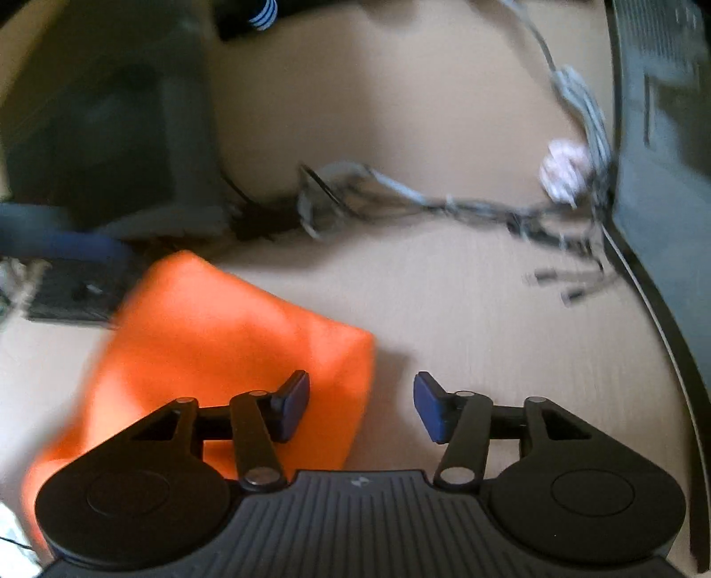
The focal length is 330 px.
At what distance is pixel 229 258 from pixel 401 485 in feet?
1.540

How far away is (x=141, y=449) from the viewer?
0.053 meters

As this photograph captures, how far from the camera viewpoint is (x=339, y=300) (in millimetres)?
332

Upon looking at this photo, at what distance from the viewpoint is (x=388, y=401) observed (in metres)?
0.230

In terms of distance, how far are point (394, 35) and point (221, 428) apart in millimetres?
469

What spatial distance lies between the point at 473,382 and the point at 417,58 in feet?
1.311

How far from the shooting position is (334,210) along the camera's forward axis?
510mm

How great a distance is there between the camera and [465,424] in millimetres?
76

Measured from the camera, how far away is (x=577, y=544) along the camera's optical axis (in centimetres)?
3.2

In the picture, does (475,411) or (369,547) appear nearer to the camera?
(369,547)

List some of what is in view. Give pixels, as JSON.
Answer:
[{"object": "tan table", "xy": [467, 320]}, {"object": "orange cloth", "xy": [231, 337]}]

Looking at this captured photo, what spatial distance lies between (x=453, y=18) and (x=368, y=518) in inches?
19.27

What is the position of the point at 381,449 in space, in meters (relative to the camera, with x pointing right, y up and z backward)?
(0.004, -0.103, -0.201)

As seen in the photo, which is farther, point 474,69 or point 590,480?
point 474,69

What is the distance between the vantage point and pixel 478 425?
7.6cm

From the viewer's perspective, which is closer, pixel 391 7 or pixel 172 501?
pixel 172 501

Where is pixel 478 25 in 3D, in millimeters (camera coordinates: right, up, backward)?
(134, 346, -318)

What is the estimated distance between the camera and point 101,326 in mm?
373
